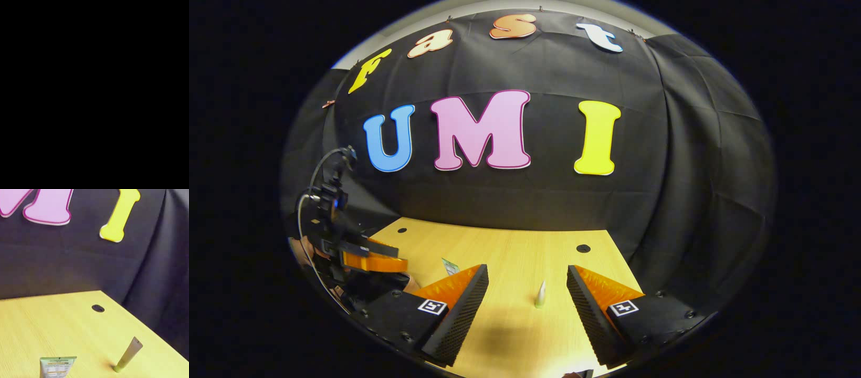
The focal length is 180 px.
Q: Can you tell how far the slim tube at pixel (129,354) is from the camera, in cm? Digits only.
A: 37.4
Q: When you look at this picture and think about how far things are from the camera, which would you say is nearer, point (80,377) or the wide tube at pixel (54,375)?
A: wide tube at pixel (54,375)
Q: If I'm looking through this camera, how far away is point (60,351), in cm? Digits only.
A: 40.7
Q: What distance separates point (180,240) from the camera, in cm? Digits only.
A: 82.9
